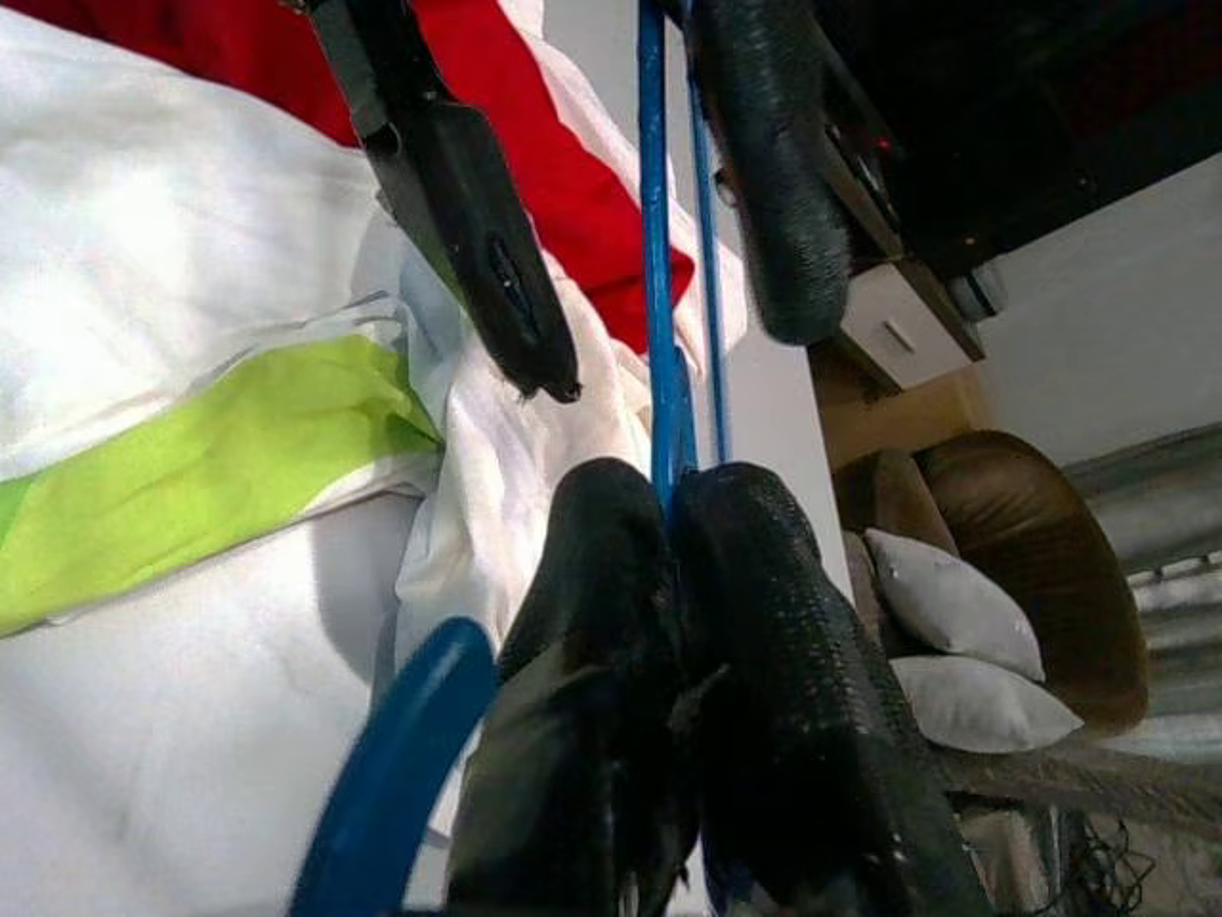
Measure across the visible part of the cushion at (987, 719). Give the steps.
Physical span ≈ 14.2 cm
Edge pixels: (987, 663), (987, 751)
Apparent span = 751 − 663 = 88 px
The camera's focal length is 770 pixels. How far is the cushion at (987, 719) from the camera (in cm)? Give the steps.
Depth = focal length × physical span / apparent span = 770 × 14.2 / 88 = 124.2 cm
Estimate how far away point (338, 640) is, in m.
0.261
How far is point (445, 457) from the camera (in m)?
0.283
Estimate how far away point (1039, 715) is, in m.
1.213
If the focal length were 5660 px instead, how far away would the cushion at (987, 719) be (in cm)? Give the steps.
Depth = focal length × physical span / apparent span = 5660 × 14.2 / 88 = 913.3 cm
